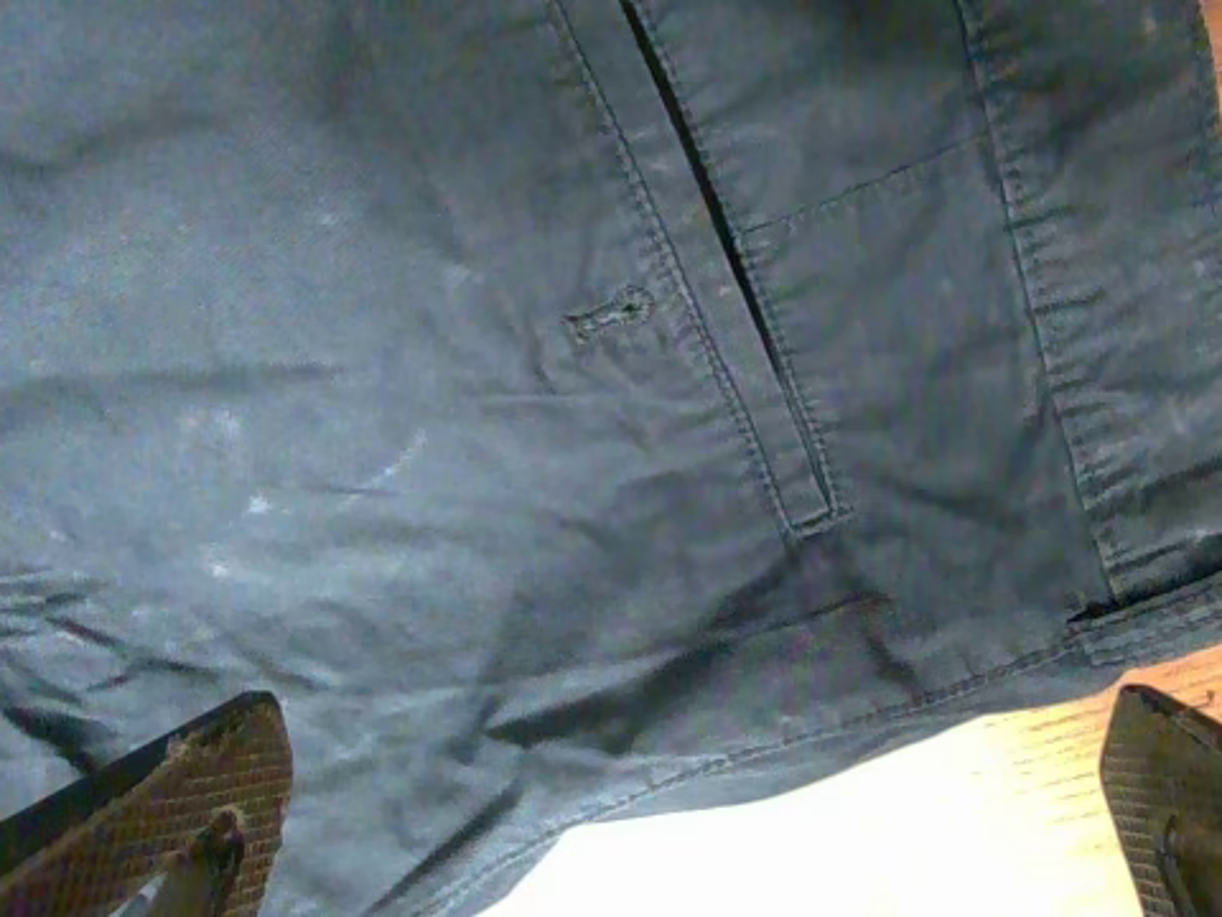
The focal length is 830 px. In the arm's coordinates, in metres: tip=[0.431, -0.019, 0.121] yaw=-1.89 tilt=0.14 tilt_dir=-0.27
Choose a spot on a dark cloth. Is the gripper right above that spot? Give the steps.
Dark cloth: at (571, 380)
Going straight down, the gripper lands at: (695, 445)
Error right in the picture ~ -0.032 m
Error up in the picture ~ 0.018 m
Picture right, in the arm's axes = (cos(yaw), sin(yaw)) = (cos(-1.89), sin(-1.89)) = (-0.314, -0.949)
Picture up, in the arm's axes = (-sin(yaw), cos(yaw)) = (0.949, -0.314)
Move = error right * picture right + error up * picture up = -0.032 * (-0.314, -0.949) + 0.018 * (0.949, -0.314) = (0.027, 0.025) m
Goal = tip + move = (0.431, -0.019) + (0.027, 0.025) = (0.458, 0.006) m
Distance to move = sqrt(0.027**2 + 0.025**2) = 0.037 m
Lined up (within 0.02 m)? 0.037 >= 0.02, so no
